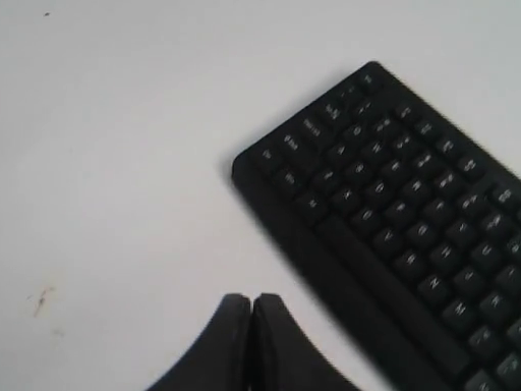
Is the keyboard located at (x=439, y=259) beyond where the jaws end up after a 26 cm advance along their pointing direction?
A) Yes
B) No
=> B)
Lateral offset, tool tip to the keyboard located at (x=439, y=259)?
A) 11.6 cm to the left
B) 11.6 cm to the right
=> B)
